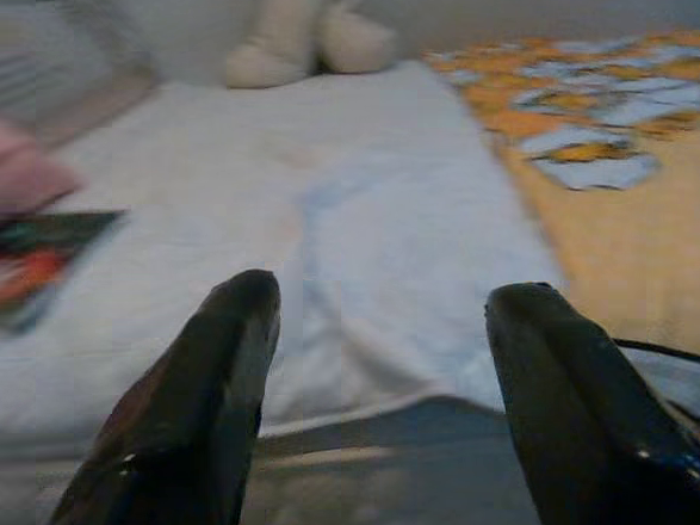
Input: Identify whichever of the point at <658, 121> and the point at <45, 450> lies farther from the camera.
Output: the point at <658, 121>
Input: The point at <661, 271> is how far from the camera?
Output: approx. 39.4 cm
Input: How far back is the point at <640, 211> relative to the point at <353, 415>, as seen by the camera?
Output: approx. 10.2 cm
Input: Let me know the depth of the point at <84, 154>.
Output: approx. 88.3 cm
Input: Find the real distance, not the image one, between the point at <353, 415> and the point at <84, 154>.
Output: approx. 78.5 cm
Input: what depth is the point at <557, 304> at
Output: approx. 8.6 cm
